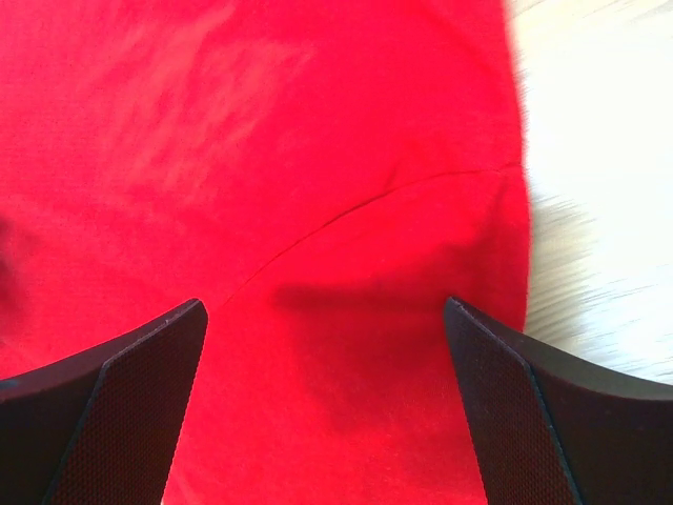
Query: Is the red shirt near [315, 157] less than 1in from where the fingers end? Reply YES or NO.
Result: NO.
